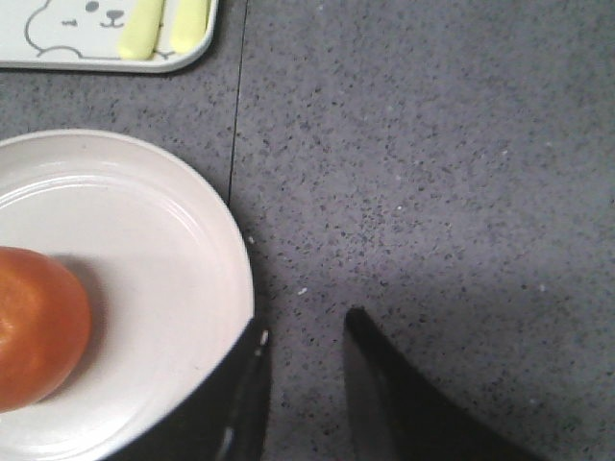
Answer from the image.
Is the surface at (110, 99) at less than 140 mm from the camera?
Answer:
no
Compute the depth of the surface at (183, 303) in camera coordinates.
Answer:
241 mm
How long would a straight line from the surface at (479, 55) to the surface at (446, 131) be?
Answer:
64 mm
